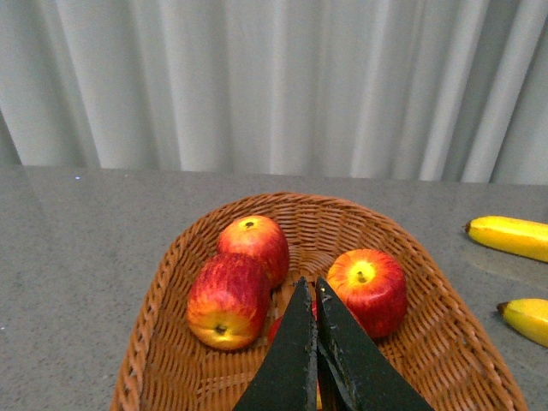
closest to cam between the apples at (367, 287) and pixel (107, 172)? Tell me briefly.
=> It's the apples at (367, 287).
Is pixel (116, 320) less than 70 cm from the camera? (Y/N)
=> Y
How far would I have to move to get from pixel (107, 172) to the apples at (367, 287) in a straight line? Use cm. No need to be exact. Tell me briefly.
=> About 52 cm apart.
Depth estimate for pixel (67, 157), please. Use cm. No need to be exact. Tell me briefly.
=> Around 64 cm.
Pixel (368, 140) is how far from the camera? Use cm. No need to be exact. Tell me briefly.
=> It's 56 cm away.
Give the depth of pixel (413, 142) relative to the camera. Use cm. No need to be exact. Tell me briefly.
=> 58 cm.
